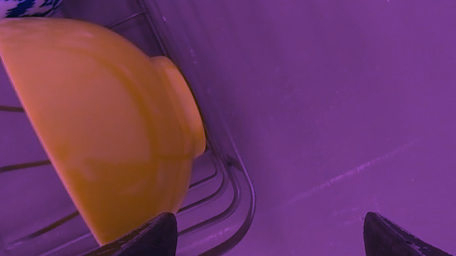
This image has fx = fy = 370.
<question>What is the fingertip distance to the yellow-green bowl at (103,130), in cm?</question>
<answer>7.2 cm</answer>
